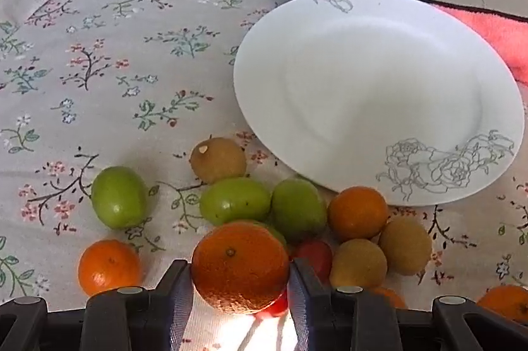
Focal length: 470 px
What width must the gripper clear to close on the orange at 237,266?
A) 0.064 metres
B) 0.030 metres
B) 0.030 metres

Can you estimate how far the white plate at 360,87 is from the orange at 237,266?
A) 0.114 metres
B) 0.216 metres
B) 0.216 metres

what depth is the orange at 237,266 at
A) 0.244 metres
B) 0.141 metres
B) 0.141 metres

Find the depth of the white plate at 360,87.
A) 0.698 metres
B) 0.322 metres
B) 0.322 metres

